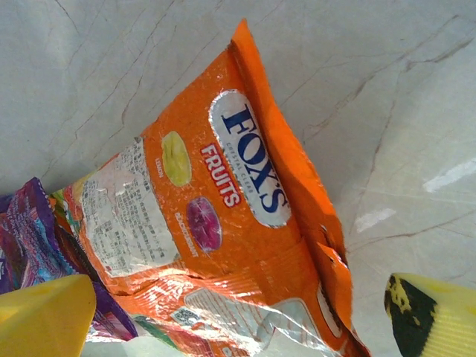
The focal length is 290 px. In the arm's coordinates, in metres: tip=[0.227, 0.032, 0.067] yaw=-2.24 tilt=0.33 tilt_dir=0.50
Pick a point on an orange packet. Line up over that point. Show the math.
Orange packet: pixel (223, 223)
Going straight down, the gripper lands at: (243, 279)
Gap right in the image ≈ -0.007 m
Gap up in the image ≈ 0.020 m
Image right, in the arm's axes = (cos(yaw), sin(yaw)) = (cos(-2.24), sin(-2.24)) = (-0.620, -0.784)
Image up, in the arm's axes = (-sin(yaw), cos(yaw)) = (0.784, -0.620)
Move = gap right * image right + gap up * image up = -0.007 * (-0.620, -0.784) + 0.020 * (0.784, -0.620) = (0.020, -0.007) m
Target = tip + move = (0.227, 0.032) + (0.020, -0.007) = (0.247, 0.025) m
Distance to move = sqrt(0.020^2 + (-0.007)^2) = 0.021 m
Already lined up (within 0.02 m)? 0.021 >= 0.02, so no
